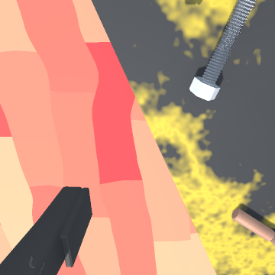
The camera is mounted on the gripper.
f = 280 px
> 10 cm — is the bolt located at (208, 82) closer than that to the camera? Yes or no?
no
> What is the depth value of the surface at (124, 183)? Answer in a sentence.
The surface at (124, 183) sits about 27.0 cm away.
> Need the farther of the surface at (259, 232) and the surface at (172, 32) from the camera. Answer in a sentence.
The surface at (259, 232) is further away.
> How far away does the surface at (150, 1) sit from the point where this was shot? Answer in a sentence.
It's roughly 19.8 cm from the lens.
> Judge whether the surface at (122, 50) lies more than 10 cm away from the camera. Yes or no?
yes
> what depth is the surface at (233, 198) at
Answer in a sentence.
Its depth is about 26.1 cm.
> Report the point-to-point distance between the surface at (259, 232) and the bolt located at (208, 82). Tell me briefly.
roughly 15.9 cm
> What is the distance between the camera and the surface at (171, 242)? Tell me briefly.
Roughly 29.6 cm from the viewpoint.
